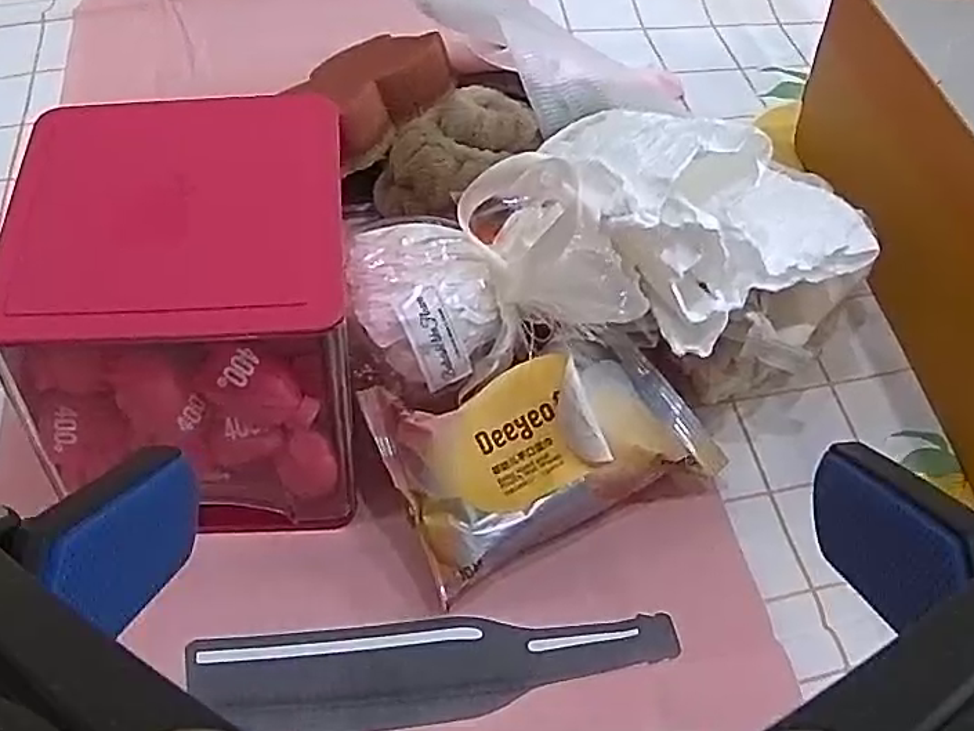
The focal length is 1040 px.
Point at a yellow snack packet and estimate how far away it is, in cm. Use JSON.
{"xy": [550, 464], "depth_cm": 36.3}
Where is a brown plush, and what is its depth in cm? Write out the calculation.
Pixel: (453, 140)
Opposite edges: (378, 208), (514, 99)
Size in the image = √((514 - 378)² + (208 - 99)²) = 174 px
Real size ≈ 8.2 cm
Distance from the camera = focal length · real size / size in the image = 1040 · 8.2 / 174 = 49.0 cm
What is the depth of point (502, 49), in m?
0.509
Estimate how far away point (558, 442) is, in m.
0.364
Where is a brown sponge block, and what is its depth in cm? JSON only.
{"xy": [384, 84], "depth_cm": 50.4}
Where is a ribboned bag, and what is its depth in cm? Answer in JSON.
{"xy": [426, 319], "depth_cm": 36.9}
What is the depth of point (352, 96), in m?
0.496
